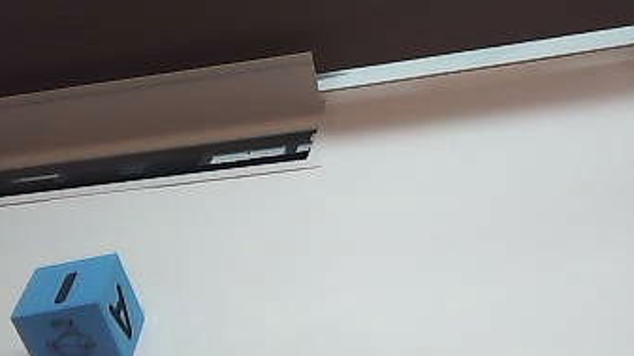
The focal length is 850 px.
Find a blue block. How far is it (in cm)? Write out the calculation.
Position in the image: (78, 317)
Endpoints: (18, 331), (139, 306)
Apparent size = √((139 - 18)² + (331 - 306)²) = 124 px
Actual size ≈ 7.1 cm
Depth = focal length · actual size / apparent size = 850 · 7.1 / 124 = 48.7 cm
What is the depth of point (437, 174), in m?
0.627
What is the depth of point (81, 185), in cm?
73.1
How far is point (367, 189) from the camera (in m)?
0.628
